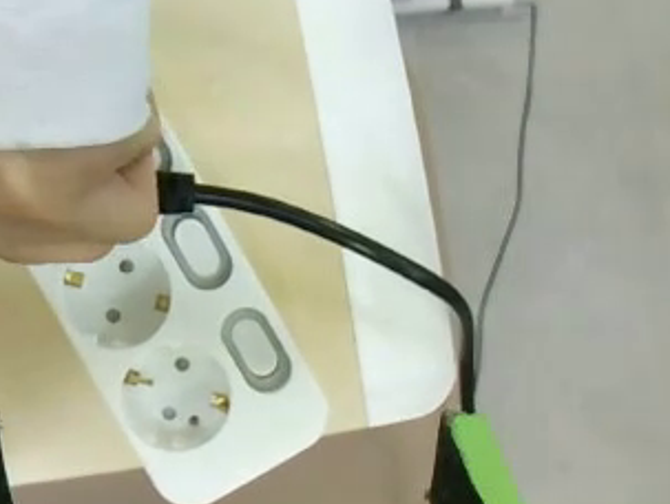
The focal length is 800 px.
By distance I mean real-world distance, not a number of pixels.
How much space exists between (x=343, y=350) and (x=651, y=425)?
4.348 ft

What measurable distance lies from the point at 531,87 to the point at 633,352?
52.8 centimetres

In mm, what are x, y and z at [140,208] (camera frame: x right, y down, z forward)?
(-53, -12, 213)

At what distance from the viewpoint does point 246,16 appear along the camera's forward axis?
0.325m

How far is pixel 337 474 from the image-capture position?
38.0 centimetres

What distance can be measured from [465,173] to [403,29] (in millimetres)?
271

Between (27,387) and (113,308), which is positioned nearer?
(113,308)

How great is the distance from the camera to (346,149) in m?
0.333

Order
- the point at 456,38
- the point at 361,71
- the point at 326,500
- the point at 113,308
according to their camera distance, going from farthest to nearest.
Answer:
the point at 456,38 → the point at 326,500 → the point at 361,71 → the point at 113,308

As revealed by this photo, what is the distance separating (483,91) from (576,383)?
553 millimetres

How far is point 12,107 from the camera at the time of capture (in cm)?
17.9

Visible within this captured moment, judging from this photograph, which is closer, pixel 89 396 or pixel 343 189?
pixel 89 396

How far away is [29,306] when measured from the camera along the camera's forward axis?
30.5 centimetres

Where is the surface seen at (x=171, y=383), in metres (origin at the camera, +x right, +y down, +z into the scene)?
(-0.057, 0.047, 0.277)

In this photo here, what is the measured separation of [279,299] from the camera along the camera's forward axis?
327mm

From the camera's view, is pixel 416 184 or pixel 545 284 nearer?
pixel 416 184

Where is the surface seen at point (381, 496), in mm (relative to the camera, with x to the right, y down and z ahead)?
(25, 120, 385)

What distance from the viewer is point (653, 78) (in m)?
1.462

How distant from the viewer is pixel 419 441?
0.388m

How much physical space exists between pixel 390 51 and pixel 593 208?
119.0 centimetres

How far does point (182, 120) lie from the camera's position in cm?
32.0

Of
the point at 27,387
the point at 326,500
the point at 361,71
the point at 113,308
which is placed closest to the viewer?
the point at 113,308

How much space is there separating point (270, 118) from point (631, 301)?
1.279 metres
